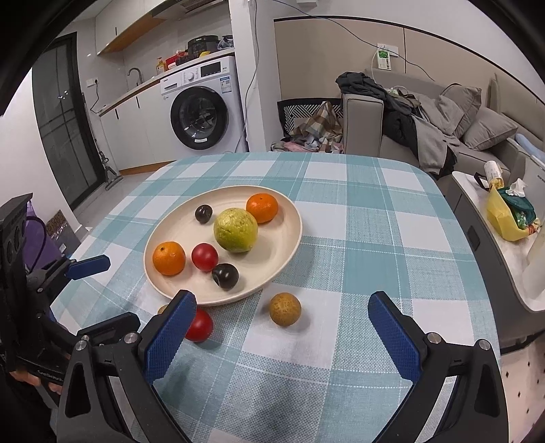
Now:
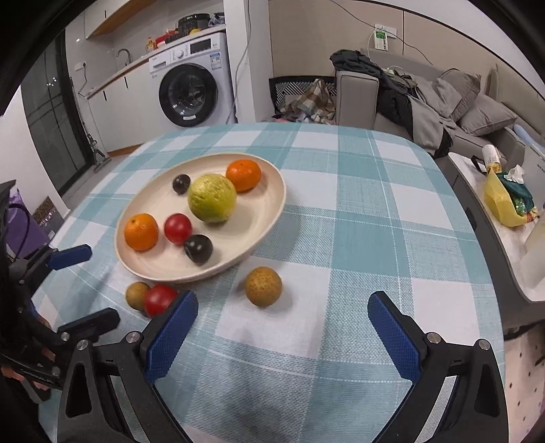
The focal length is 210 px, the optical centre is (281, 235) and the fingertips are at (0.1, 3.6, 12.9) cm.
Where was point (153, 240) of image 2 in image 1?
[181, 267]
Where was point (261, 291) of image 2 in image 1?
[283, 314]
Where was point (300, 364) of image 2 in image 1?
[316, 373]
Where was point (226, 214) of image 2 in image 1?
[249, 245]
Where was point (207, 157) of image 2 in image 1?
[226, 188]
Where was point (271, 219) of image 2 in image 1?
[291, 251]
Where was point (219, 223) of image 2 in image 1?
[242, 253]
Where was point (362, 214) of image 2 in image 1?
[369, 243]
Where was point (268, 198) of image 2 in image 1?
[285, 229]
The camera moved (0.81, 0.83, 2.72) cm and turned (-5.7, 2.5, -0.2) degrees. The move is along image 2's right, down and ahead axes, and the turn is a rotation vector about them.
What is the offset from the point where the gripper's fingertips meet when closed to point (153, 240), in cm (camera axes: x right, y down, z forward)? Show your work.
Match in image 1: (181, 267)
Lens distortion: too large to triangulate
Depth by eye ≈ 18.2 cm
Right of the camera ≈ -12.9 cm
Down from the camera ≈ 0.5 cm
Offset = (right, down, depth) − fingertips = (-12.9, 0.5, 18.2) − (0.1, 3.6, 12.9) = (-13.0, -3.1, 5.3) cm
If I closed now, would that point be between the fingertips? no
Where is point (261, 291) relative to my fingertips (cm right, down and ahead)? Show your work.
Match in image 1: (283, 314)
Lens distortion: too large to triangulate
Depth by eye ≈ 13.4 cm
Right of the camera ≈ -1.4 cm
Down from the camera ≈ 3.7 cm
Offset = (right, down, depth) − fingertips = (-1.4, 3.7, 13.4) − (0.1, 3.6, 12.9) = (-1.5, 0.1, 0.5) cm
If I closed now, would that point be between the fingertips? yes
